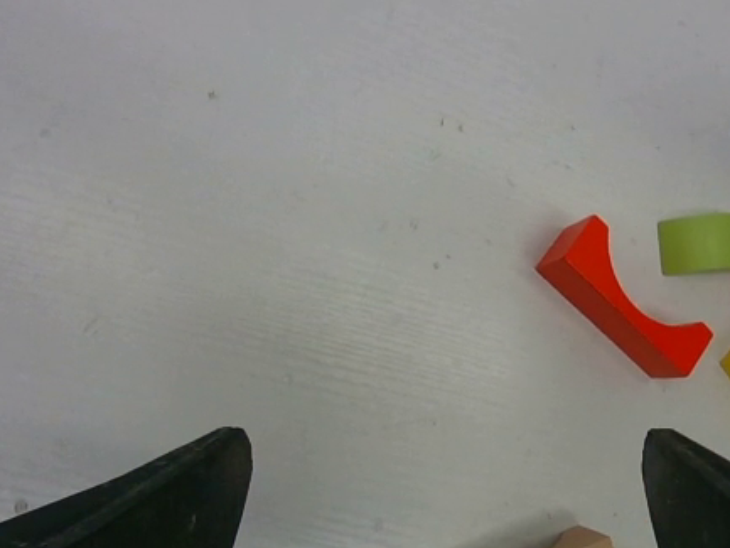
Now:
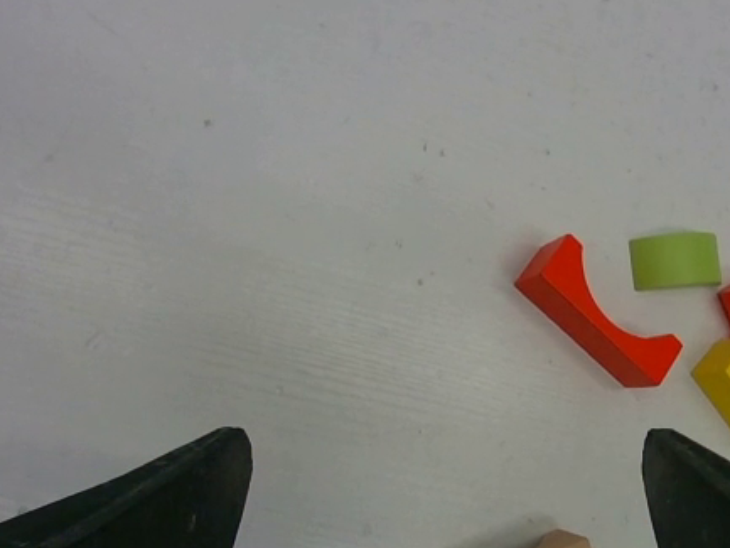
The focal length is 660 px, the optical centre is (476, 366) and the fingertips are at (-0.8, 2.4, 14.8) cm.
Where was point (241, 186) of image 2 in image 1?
[248, 163]
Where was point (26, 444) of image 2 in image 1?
[22, 434]
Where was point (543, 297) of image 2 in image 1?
[566, 282]
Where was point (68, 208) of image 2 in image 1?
[65, 186]
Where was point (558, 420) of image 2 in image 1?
[580, 412]
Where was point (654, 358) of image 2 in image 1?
[683, 347]
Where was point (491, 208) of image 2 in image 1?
[512, 187]
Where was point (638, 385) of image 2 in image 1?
[665, 375]
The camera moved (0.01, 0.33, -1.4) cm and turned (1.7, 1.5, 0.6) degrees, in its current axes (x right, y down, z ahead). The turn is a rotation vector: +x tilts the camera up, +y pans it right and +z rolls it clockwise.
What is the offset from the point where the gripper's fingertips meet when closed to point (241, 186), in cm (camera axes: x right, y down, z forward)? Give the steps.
Match in image 1: (248, 163)
Lens distortion: small, but there's too little parallax to triangulate reliably
Depth ≈ 25.1 cm
Right of the camera = (x - centre x) · depth / focal length = (241 - 476) · 25.1 / 660 = -8.9 cm
Down from the camera = (y - centre y) · depth / focal length = (186 - 366) · 25.1 / 660 = -6.8 cm
From the fingertips = (right, down, depth) - fingertips = (-8.9, -6.8, 25.1) - (-0.8, 2.4, 14.8) = (-8.1, -9.2, 10.3) cm
Would the fingertips close on that exact spot? no
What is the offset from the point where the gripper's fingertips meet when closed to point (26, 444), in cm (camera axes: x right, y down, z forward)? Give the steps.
Match in image 1: (22, 434)
Lens distortion: small
Corrected for the turn = (22, 434) rotated by (-1.7, -1.5, -0.6) degrees = (-5, 460)
Shift in x = -5 - 26 = -31 px
Pixels from centre = -5 - 476 = -481 px
Depth = (focal length · move right - pixels from centre · move ahead) / shift = (660 · 0.01 - (-481) · (-1.4)) / (-31) = (6.6 - 673.4) / (-31) = -666.8 / (-31) = 21.5 cm
Right of the camera ≈ -14.9 cm
Down from the camera ≈ 2.6 cm
From the fingertips = (right, down, depth) - fingertips = (-14.9, 2.6, 21.5) - (-0.8, 2.4, 14.8) = (-14.1, 0.2, 6.7) cm
Would the fingertips close on that exact spot? no
